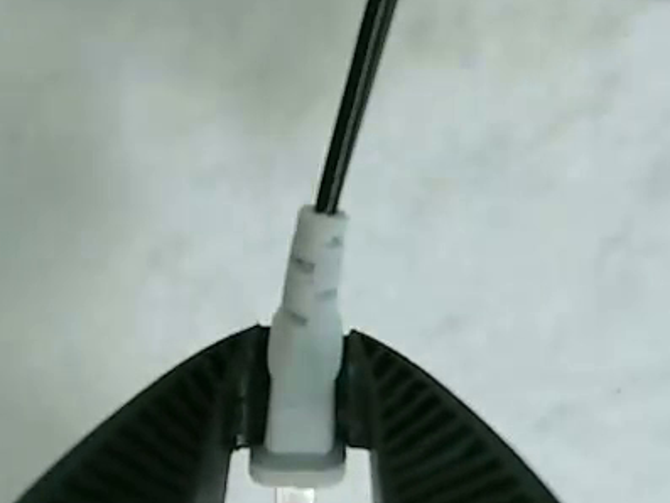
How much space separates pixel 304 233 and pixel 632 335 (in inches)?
4.03

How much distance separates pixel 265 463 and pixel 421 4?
96 millimetres

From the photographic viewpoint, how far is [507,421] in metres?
0.193

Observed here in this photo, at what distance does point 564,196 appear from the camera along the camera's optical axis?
173 mm

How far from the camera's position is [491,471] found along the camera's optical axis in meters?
0.096

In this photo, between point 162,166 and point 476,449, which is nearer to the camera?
point 476,449

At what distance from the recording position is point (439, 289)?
0.589ft

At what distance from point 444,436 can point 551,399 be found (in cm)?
9.7

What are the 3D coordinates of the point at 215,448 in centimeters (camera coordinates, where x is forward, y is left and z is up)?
(10.6, 1.7, -2.7)

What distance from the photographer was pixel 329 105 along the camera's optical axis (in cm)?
16.3

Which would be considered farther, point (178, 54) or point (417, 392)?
point (178, 54)

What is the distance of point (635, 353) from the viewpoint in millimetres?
189

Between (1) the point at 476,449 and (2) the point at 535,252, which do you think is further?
(2) the point at 535,252

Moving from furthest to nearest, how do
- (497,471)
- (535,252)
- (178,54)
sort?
1. (535,252)
2. (178,54)
3. (497,471)

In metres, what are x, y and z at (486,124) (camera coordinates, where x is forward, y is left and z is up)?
(0.167, -0.033, 0.028)

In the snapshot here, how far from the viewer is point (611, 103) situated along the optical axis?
0.547ft

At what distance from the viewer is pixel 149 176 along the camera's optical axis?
166 millimetres

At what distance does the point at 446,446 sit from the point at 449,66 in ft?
0.293

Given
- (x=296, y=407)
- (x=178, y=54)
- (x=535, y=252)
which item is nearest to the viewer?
(x=296, y=407)

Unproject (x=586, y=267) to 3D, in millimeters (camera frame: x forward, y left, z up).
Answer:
(180, -60, -4)

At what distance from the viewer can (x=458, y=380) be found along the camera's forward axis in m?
0.188

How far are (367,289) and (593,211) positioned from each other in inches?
2.17
